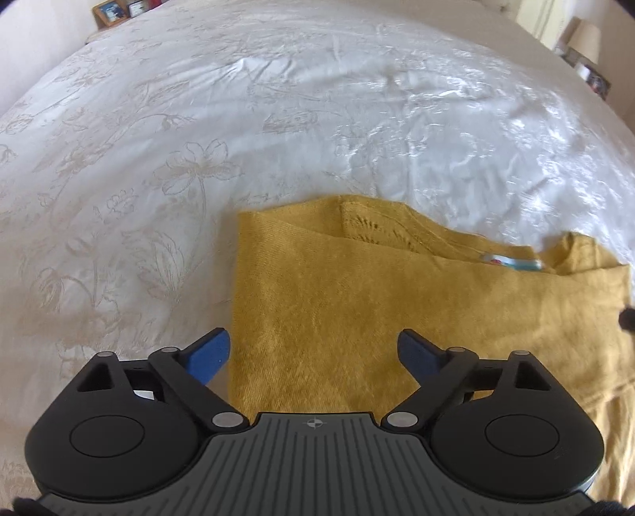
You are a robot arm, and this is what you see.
> Checking: how far is the spot at (505, 132) from my camera right now?
roughly 29.8 cm
> From the camera's point of view, which is nearer: the spot at (431, 127) or the spot at (218, 337)?
the spot at (218, 337)
> Find the distance between the spot at (387, 129) and the camera.
roughly 26.8 cm
> Which is further off, the spot at (382, 384) or the spot at (333, 79)?
the spot at (333, 79)
